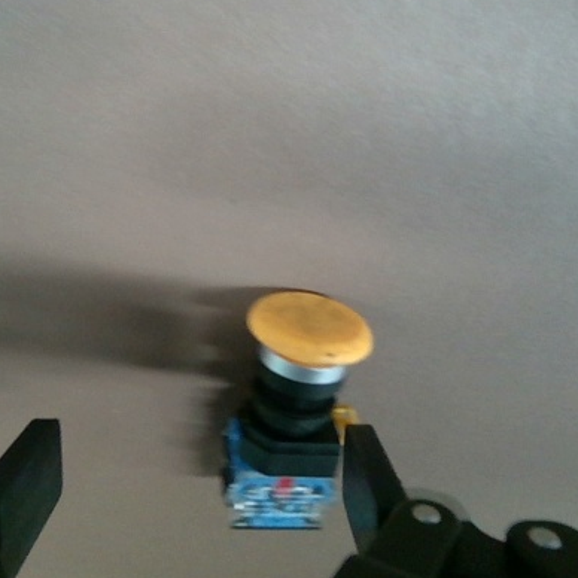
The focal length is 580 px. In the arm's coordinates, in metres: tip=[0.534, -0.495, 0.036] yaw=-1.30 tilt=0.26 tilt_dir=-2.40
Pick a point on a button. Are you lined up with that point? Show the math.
Button: pixel (295, 404)
Spot straight below the gripper: (194, 384)
Error right in the image: about 0.029 m
Error up in the image: about 0.012 m, after correcting for the viewing angle (in raw pixels, the point is below the landing spot)
Image right, in the arm's axes = (cos(yaw), sin(yaw)) = (cos(-1.30), sin(-1.30)) = (0.267, -0.964)
Image up, in the arm's axes = (-sin(yaw), cos(yaw)) = (0.964, 0.267)
Move = error right * image right + error up * image up = 0.029 * (0.267, -0.964) + 0.012 * (0.964, 0.267) = (0.019, -0.025) m
Goal = tip + move = (0.534, -0.495) + (0.019, -0.025) = (0.553, -0.520) m
Distance to move = sqrt(0.019^2 + (-0.025)^2) = 0.031 m
Lined up (within 0.02 m)? 0.031 >= 0.02, so no
